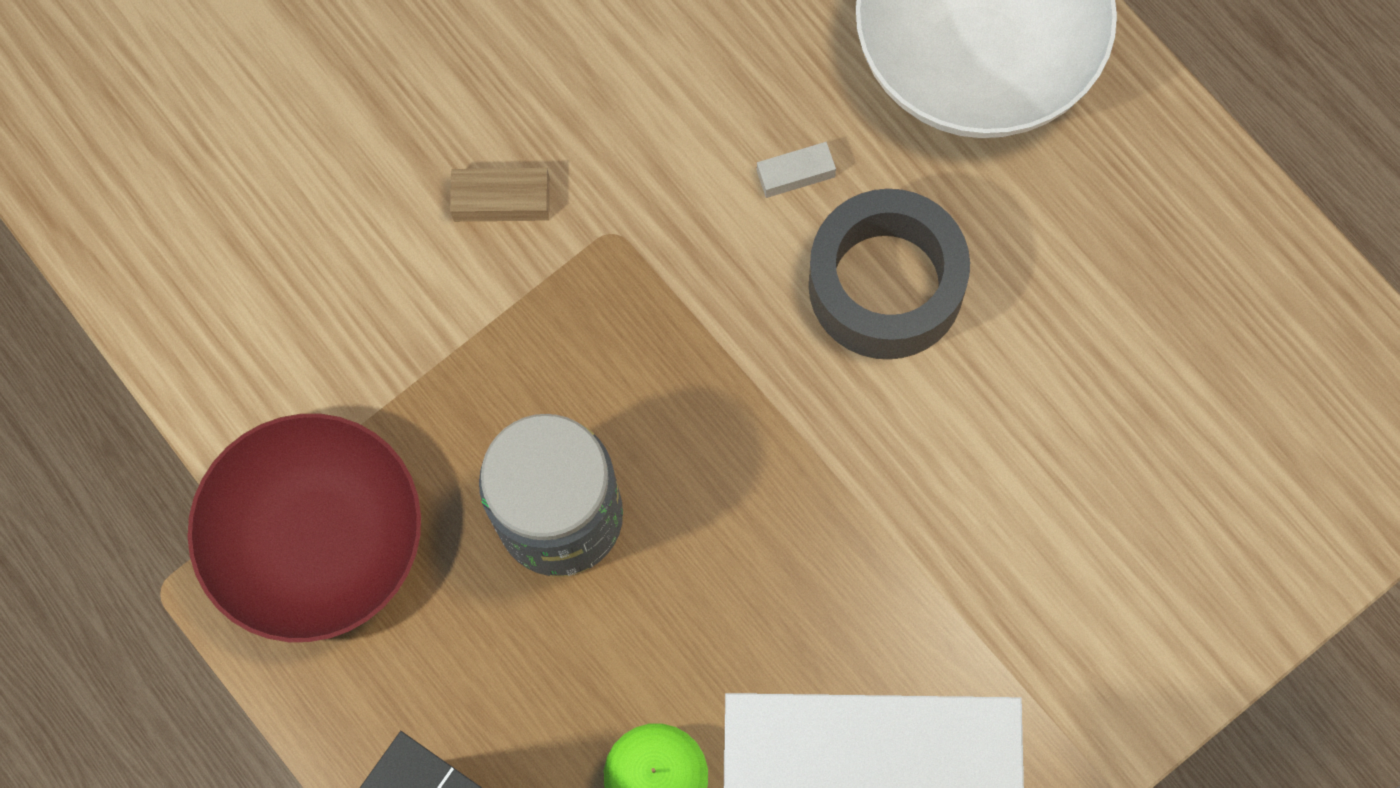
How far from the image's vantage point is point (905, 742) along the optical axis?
1228 millimetres

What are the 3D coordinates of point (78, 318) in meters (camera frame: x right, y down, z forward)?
(-0.452, -0.055, 1.543)

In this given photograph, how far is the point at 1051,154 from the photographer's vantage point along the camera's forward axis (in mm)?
1559

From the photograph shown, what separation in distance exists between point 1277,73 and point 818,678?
1395 millimetres

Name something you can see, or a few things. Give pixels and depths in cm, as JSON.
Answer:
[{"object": "jar", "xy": [551, 494], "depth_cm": 137.1}, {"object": "bowl", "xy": [304, 527], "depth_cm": 149.1}]

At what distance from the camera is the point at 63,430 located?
2479 millimetres

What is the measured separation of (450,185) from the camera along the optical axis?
1564 millimetres

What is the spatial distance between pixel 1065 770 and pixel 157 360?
2.310 ft

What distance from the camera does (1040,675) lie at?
145.4 cm

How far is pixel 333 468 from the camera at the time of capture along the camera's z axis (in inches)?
58.97

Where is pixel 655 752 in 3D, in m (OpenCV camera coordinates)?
(-0.029, 0.234, 1.384)

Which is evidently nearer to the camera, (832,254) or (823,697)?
(823,697)

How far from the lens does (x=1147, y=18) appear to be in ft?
8.494

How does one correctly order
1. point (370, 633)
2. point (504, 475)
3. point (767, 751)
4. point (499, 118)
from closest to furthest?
point (767, 751), point (504, 475), point (370, 633), point (499, 118)

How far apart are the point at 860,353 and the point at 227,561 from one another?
46.8cm

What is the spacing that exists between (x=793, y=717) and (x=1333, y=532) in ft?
1.528

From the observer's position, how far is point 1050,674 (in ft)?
4.771

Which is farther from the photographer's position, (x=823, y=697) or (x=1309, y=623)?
(x=1309, y=623)
